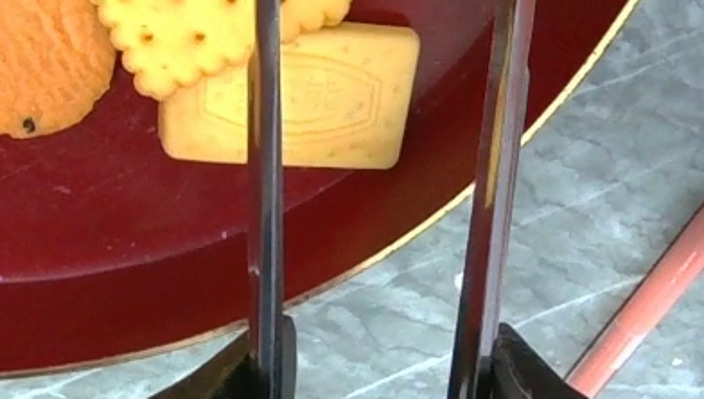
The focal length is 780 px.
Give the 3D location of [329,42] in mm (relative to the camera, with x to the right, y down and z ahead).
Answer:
(-4, -34, 171)

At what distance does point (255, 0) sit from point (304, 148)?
0.137 ft

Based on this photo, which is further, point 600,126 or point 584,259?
point 584,259

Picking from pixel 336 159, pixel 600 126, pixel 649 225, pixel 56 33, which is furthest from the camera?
pixel 649 225

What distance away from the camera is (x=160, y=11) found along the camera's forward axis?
155 mm

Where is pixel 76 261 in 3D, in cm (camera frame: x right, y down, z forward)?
(-7.0, 1.6, 20.4)

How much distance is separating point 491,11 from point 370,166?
0.152 ft

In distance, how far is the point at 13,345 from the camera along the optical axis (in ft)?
0.636

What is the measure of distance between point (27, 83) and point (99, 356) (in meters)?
0.067

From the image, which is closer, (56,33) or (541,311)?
(56,33)

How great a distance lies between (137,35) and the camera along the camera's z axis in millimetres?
156

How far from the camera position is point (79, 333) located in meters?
0.196

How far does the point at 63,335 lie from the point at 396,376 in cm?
10.5

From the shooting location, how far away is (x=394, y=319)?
0.780 feet

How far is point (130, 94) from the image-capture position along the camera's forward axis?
7.16 inches

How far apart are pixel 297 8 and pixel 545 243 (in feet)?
0.367

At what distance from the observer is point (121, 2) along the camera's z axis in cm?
15.5

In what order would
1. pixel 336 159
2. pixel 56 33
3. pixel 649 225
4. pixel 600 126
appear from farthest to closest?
pixel 649 225 → pixel 600 126 → pixel 336 159 → pixel 56 33

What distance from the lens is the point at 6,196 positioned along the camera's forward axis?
192 millimetres

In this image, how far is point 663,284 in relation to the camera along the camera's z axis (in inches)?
9.34

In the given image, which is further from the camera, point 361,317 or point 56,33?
point 361,317

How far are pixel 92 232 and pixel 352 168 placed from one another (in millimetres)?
67

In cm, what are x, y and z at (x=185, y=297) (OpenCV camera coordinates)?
(-4.1, 2.5, 19.9)
